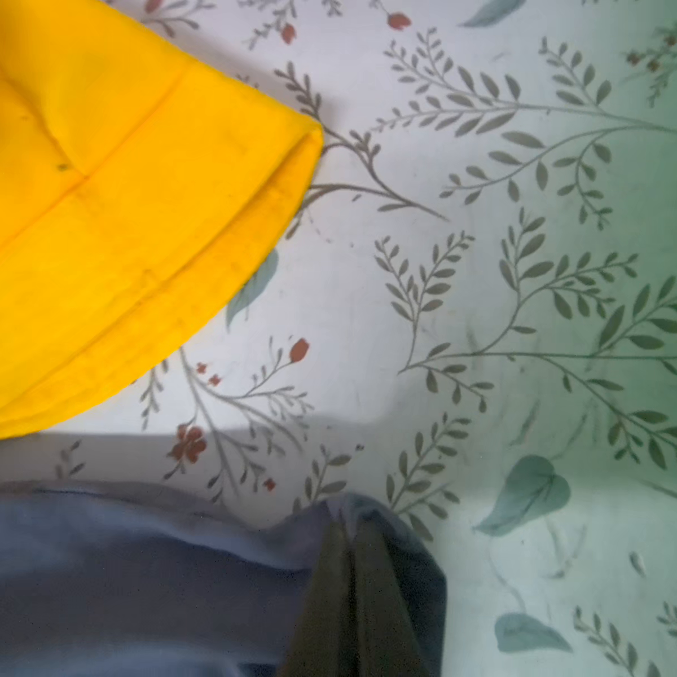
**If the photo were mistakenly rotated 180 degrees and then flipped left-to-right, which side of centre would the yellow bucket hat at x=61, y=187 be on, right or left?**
left

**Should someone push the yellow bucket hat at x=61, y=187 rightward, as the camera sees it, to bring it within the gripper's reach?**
yes

